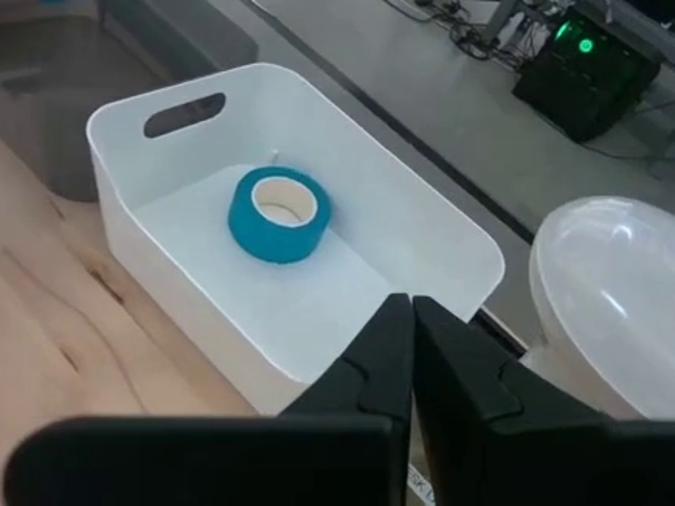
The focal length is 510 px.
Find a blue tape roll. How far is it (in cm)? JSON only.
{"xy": [281, 242], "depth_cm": 30.8}
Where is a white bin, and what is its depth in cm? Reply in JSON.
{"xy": [272, 317], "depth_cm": 29.5}
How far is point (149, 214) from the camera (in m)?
0.308
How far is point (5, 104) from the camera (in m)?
0.270
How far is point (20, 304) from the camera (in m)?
0.250
